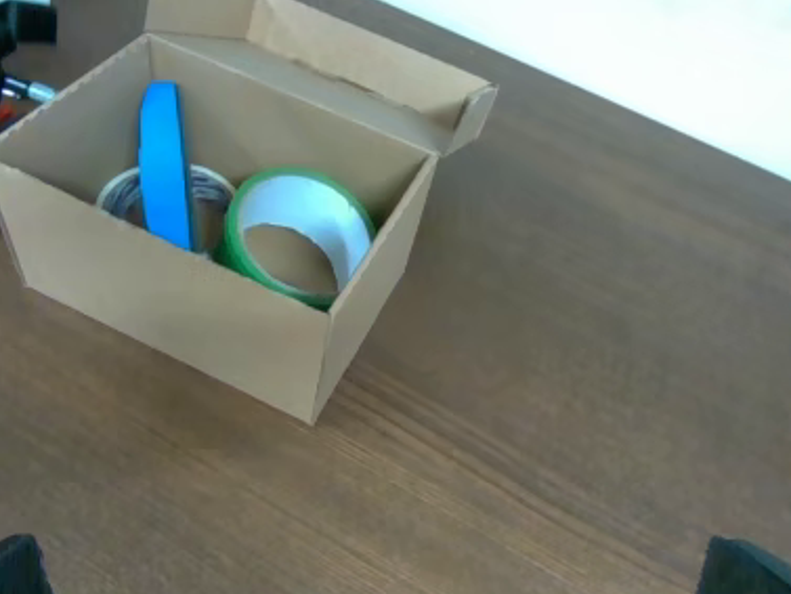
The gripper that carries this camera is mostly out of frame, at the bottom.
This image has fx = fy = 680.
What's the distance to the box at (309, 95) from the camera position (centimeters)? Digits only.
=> 40.3
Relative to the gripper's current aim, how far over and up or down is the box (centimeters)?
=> left 4.4, then up 2.5
